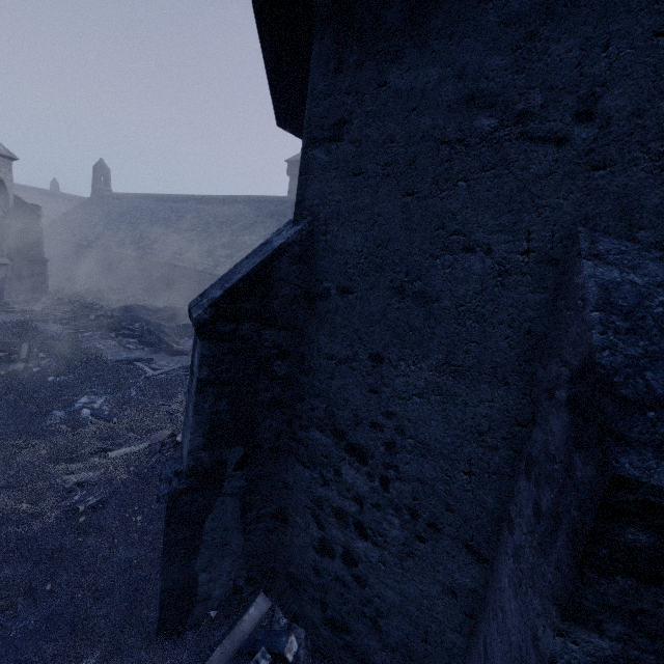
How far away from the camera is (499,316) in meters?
2.49

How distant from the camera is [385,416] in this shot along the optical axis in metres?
3.12

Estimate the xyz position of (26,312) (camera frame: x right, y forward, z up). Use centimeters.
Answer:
(-1480, 1608, 93)

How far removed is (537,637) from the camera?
5.72 ft

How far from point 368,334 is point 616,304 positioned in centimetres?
180

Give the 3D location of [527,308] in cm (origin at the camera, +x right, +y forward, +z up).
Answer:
(140, 238, 17)

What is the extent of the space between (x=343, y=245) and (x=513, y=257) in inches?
58.0

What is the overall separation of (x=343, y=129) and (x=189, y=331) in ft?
48.7

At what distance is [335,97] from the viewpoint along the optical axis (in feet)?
10.2

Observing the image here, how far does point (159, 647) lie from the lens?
363 cm

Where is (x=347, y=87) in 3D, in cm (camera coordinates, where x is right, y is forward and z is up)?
(14, 304, 223)

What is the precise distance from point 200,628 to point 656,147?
6089mm

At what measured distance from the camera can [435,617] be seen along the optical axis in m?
3.02

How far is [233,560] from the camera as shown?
3.94 m

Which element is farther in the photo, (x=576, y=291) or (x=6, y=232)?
(x=6, y=232)

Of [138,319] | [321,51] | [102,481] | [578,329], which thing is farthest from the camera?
[138,319]

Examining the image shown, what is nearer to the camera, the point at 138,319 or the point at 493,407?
the point at 493,407

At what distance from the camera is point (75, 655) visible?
348 cm

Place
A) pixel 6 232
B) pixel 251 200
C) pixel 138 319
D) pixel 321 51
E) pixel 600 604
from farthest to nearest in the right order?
pixel 251 200, pixel 6 232, pixel 138 319, pixel 321 51, pixel 600 604

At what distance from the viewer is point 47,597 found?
4.23 metres

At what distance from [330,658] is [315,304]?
13.3 feet

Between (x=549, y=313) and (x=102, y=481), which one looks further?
(x=102, y=481)

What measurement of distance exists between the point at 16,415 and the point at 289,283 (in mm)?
9057
